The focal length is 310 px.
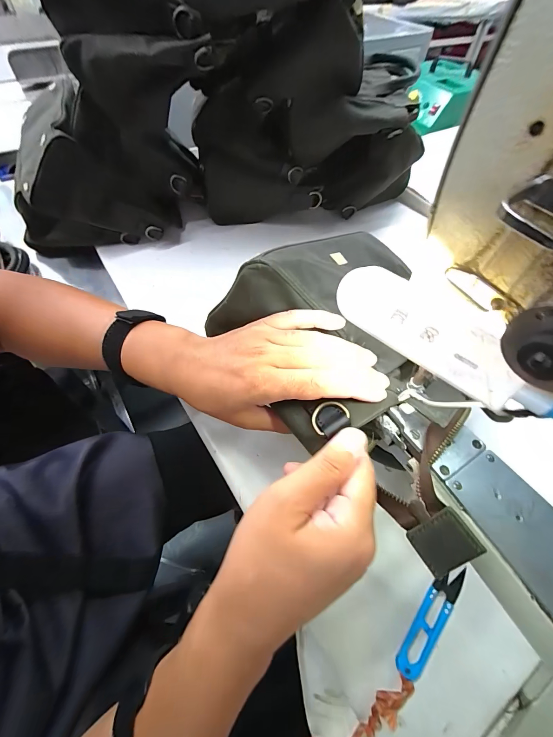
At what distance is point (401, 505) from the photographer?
0.202 meters

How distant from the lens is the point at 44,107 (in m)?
0.502

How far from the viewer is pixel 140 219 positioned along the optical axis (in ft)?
1.637

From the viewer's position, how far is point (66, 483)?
0.413 m

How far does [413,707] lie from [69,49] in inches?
28.47

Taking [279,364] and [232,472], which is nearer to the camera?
[279,364]

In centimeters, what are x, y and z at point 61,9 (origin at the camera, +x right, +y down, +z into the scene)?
(-23.6, -39.3, 34.1)

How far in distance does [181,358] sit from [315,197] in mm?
410

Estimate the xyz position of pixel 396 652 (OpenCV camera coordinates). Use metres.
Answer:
(0.098, 0.232, 0.255)

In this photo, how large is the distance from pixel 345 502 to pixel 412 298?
0.120m

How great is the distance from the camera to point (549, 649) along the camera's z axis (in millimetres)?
176

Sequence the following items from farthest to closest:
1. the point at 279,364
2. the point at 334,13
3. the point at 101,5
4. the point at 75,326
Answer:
1. the point at 334,13
2. the point at 101,5
3. the point at 75,326
4. the point at 279,364

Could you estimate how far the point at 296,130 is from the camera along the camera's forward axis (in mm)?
491

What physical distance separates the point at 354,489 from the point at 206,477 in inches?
13.81

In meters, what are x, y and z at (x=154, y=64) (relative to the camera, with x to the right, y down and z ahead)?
(-0.144, -0.357, 0.367)

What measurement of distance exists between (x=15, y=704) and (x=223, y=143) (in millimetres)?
721

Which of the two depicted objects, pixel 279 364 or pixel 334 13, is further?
pixel 334 13

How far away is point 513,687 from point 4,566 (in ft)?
1.582

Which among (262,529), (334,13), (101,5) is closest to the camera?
(262,529)

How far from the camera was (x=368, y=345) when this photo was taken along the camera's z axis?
0.253m

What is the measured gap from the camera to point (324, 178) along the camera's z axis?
565 millimetres

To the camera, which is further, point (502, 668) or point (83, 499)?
point (83, 499)

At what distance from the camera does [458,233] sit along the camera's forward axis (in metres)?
0.111
